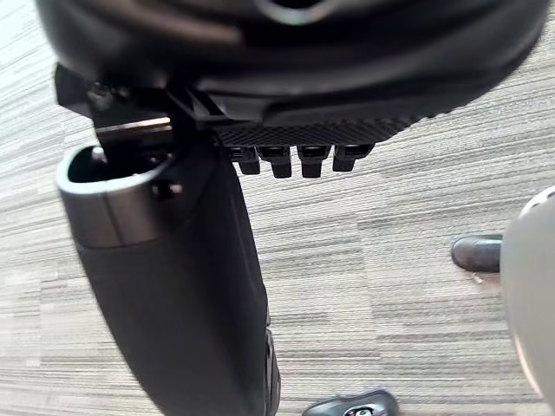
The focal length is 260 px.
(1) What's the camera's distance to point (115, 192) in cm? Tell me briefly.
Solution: 4.7 centimeters from the camera.
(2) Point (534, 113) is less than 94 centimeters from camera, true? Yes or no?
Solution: Yes
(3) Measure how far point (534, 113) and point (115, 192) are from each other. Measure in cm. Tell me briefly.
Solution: Somewhere around 71.9 centimeters.
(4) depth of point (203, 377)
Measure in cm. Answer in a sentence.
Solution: Its depth is about 6.6 centimeters.
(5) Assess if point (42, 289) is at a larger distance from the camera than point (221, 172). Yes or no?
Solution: Yes
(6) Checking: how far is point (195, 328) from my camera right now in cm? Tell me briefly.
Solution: 6.0 centimeters from the camera.
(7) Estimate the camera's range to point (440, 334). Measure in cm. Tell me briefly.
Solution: About 49.6 centimeters from the camera.
